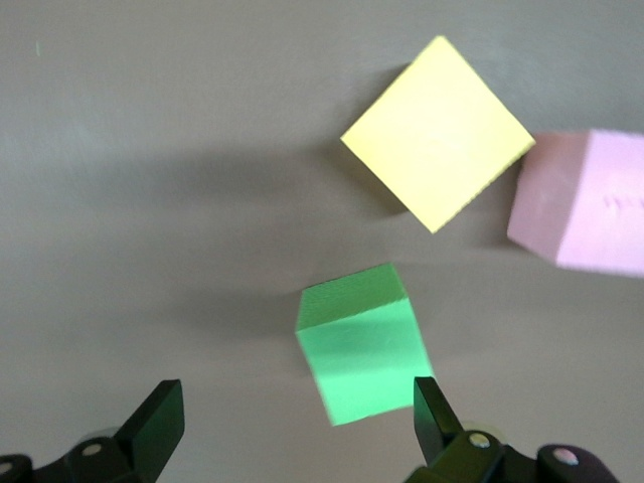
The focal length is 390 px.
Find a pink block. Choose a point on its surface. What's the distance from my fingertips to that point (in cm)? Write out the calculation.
Where the fingertips would meet: pixel (298, 384), depth ≈ 16.4 cm
Pink block: pixel (578, 211), depth ≈ 17.7 cm
Forward = object depth − fingertip depth = 17.7 − 16.4 = 1.3 cm
Right of the fingertips ≈ 12.7 cm
Down from the fingertips ≈ -7.4 cm
Total distance = √(forward² + right² + down²) = √(1.3² + 12.7² + (-7.4)²) = 14.8 cm
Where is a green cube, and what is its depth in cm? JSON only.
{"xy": [358, 334], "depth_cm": 19.8}
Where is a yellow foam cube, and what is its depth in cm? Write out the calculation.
Pixel: (437, 138)
Edge pixels: (387, 185), (488, 87)
Apparent span = √((488 − 387)² + (185 − 87)²) = 141 px
True span ≈ 5.9 cm
Distance from the camera = focal length × true span ÷ apparent span = 390 × 5.9 ÷ 141 = 16.3 cm
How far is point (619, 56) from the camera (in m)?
0.212
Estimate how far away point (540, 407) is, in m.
0.271
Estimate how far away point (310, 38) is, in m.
0.217
